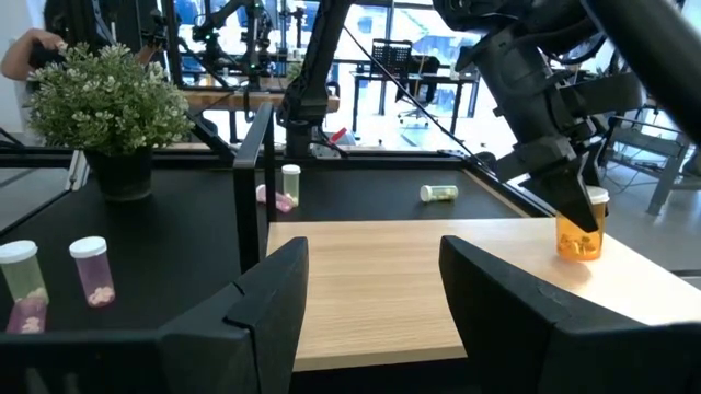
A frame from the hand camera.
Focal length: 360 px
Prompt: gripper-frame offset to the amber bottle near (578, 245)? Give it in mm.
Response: right: 219 millimeters / down: 115 millimeters / forward: 215 millimeters

